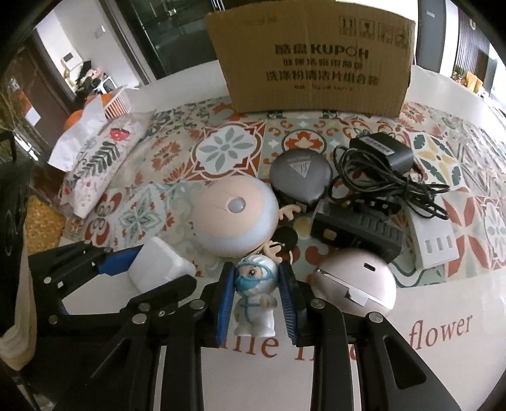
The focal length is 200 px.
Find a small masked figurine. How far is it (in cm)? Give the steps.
Pixel: (255, 297)
Edge pixels: (239, 295), (274, 296)
Span in the image = √((274 - 239)² + (296 - 295)²) = 35 px
Real span ≈ 2.0 cm
Distance from the camera = focal length · real span / span in the image = 200 · 2.0 / 35 = 11.4 cm
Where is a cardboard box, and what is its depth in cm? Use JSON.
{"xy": [316, 63], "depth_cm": 15.4}
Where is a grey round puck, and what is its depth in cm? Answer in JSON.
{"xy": [300, 177], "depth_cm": 14.7}
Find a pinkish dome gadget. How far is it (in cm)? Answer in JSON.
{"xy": [357, 281], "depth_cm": 10.2}
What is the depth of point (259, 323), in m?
0.10
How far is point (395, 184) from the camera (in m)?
0.12
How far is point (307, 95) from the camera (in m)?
0.20
